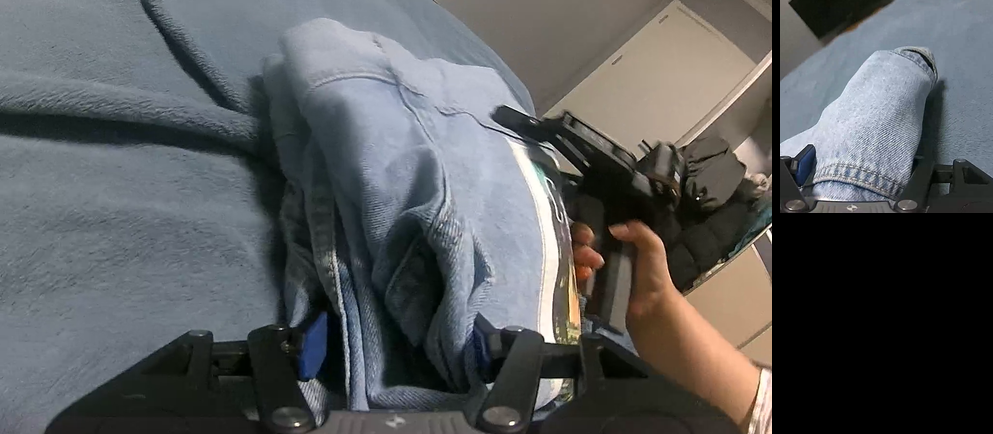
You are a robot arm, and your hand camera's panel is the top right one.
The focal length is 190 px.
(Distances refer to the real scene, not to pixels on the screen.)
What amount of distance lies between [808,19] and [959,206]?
6.268 ft

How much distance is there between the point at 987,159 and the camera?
160 millimetres

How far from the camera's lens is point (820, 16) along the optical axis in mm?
1569

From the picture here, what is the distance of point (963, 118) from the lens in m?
0.20

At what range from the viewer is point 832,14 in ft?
5.10

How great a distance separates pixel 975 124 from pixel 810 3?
1.79 meters

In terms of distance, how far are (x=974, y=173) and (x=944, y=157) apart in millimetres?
110

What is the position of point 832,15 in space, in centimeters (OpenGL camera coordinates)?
(-46.0, 83.2, -156.3)

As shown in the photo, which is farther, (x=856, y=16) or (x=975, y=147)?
(x=856, y=16)

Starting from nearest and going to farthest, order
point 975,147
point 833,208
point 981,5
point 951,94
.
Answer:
point 833,208
point 975,147
point 951,94
point 981,5

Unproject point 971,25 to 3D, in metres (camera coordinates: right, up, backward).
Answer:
(0.174, 0.156, -0.330)

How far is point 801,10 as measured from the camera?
1.53 meters

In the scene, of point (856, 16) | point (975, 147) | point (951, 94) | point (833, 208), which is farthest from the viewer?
point (856, 16)

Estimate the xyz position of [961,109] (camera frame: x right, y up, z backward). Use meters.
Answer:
(0.088, -0.004, -0.212)

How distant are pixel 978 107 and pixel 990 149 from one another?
5.3cm

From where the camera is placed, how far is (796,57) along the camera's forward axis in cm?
200.9

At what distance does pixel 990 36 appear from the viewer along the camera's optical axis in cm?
27.6

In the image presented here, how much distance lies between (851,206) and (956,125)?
0.17 m

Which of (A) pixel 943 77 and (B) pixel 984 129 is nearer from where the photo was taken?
(B) pixel 984 129

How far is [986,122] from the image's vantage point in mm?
185

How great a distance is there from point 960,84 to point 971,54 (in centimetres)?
7.0

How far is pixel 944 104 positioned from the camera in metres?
0.23

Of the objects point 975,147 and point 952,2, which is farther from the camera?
point 952,2
